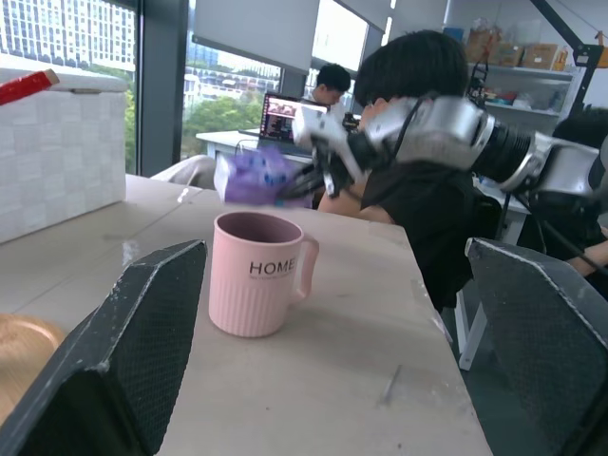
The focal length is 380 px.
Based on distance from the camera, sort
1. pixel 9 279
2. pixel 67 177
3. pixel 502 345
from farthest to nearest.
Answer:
pixel 67 177, pixel 9 279, pixel 502 345

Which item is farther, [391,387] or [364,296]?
[364,296]

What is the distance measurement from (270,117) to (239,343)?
1.359 metres

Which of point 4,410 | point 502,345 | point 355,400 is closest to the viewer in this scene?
point 502,345

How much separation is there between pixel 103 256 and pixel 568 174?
0.502 meters

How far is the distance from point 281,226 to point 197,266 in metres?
0.266

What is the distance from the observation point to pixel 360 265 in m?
0.507

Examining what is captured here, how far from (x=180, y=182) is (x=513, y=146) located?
78.6cm

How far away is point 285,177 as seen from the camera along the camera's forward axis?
16.09 inches

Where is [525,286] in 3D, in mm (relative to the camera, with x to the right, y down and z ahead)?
(43, 11, 73)

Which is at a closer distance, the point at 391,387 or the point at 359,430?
the point at 359,430

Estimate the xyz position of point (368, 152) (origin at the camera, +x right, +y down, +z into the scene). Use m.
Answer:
(0.071, -0.087, 0.420)

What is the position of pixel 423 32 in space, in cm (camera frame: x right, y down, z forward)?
(25.3, -42.4, 79.4)

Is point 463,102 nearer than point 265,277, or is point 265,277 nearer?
point 265,277

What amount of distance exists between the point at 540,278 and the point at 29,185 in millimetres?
508

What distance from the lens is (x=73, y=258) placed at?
1.340ft

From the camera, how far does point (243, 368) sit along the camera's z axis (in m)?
0.292

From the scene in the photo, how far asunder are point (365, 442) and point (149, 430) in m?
0.221

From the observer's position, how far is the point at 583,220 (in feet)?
1.180

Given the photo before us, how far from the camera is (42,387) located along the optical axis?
0.176 feet

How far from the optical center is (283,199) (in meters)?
0.421

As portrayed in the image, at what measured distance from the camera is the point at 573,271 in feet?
0.225

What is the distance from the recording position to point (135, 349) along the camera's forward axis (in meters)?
0.062
